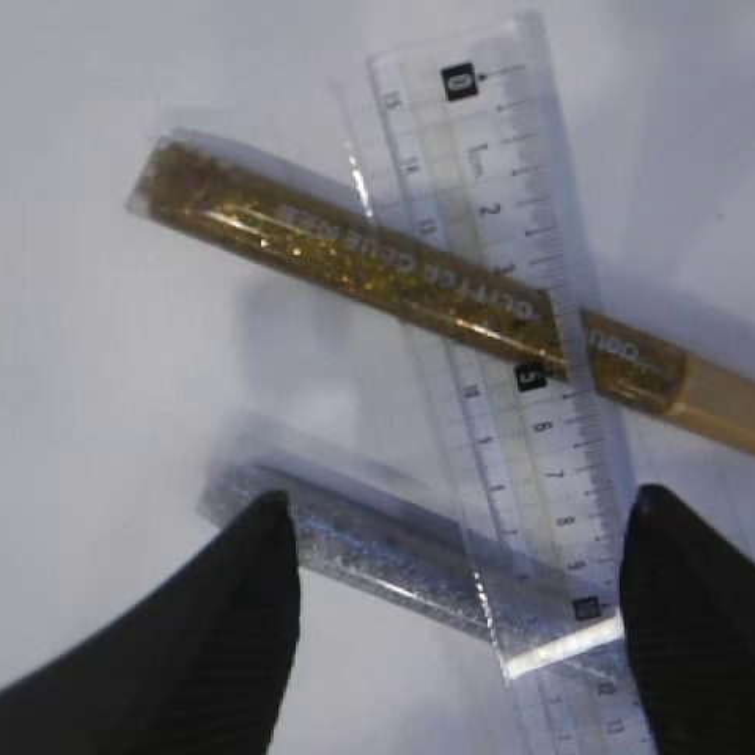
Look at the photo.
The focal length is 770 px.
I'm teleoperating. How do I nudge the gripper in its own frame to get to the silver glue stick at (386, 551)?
Move 0.6 inches to the left, 1.1 inches down and 1.0 inches forward.
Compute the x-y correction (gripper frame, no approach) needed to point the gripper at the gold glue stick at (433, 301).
To line the gripper up with the gold glue stick at (433, 301) in its own frame, it should move 0.1 inches to the left and 1.0 inches up.
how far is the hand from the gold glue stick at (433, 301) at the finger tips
It measures 1.5 inches.
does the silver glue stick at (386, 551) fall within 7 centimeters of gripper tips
Yes.
